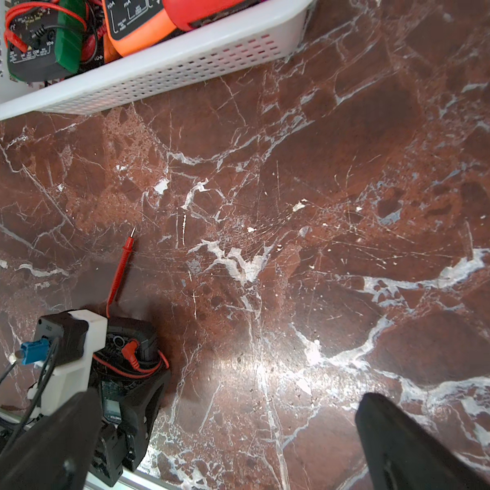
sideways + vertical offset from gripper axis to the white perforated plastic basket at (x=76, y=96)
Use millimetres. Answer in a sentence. The alignment correction needed for the white perforated plastic basket at (x=76, y=96) in the gripper frame is 126 millimetres to the left and 90 millimetres up.
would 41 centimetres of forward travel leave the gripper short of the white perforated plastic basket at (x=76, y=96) Nope
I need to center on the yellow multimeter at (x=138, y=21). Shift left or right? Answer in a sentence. Horizontally, the yellow multimeter at (x=138, y=21) is offset from the gripper to the left.
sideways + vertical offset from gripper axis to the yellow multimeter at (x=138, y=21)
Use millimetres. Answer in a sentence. To center the yellow multimeter at (x=138, y=21) on the tool axis, the gripper moves 72 millimetres to the left and 140 millimetres up.
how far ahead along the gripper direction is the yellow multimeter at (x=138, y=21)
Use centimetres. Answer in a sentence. In the gripper's forward direction, the gap from the tips to the yellow multimeter at (x=138, y=21) measures 20.9 centimetres.
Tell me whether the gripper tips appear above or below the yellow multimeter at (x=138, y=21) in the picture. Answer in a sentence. In the picture, the gripper tips are below the yellow multimeter at (x=138, y=21).
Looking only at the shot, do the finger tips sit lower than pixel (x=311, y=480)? Nope.
